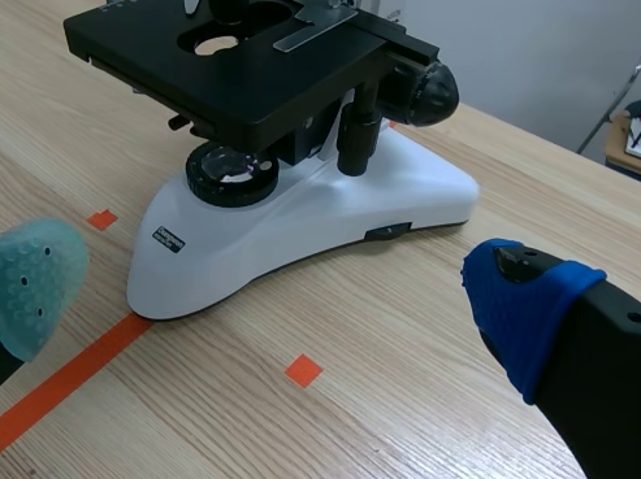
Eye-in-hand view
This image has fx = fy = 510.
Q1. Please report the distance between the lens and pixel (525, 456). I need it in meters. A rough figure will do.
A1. 0.33

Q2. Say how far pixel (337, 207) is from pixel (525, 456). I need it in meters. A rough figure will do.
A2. 0.21

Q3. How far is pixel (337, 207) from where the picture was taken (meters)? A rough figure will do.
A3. 0.39

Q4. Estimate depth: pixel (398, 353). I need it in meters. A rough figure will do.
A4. 0.37

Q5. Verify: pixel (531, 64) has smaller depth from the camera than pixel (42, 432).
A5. No.

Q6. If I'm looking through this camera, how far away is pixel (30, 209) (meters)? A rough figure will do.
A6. 0.42

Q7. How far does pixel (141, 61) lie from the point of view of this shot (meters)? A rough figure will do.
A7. 0.25

